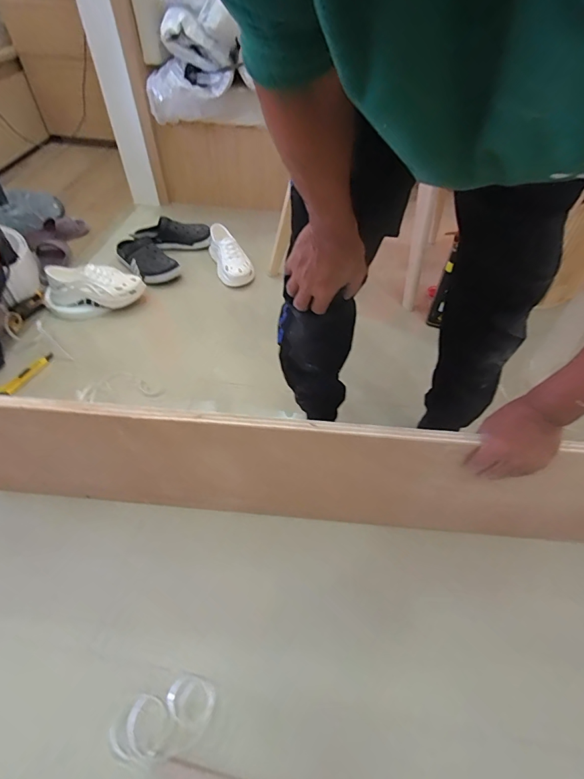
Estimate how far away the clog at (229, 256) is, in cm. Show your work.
Opposite edges: (210, 226), (246, 286)
Real size across the line of sight ≈ 22.9 cm
Size in pixels = sqrt((246 - 210)^2 + (286 - 226)^2) = 70 px
Focal length ≈ 400 px
Distance = focal length * real size / size in pixels = 400 * 22.9 / 70 = 130.9 cm
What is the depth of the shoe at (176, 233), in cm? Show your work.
Opposite edges: (135, 230), (209, 244)
Real size across the line of sight ≈ 25.8 cm
Size in pixels = sqrt((209 - 135)^2 + (244 - 230)^2) = 75 px
Distance = focal length * real size / size in pixels = 400 * 25.8 / 75 = 137.6 cm
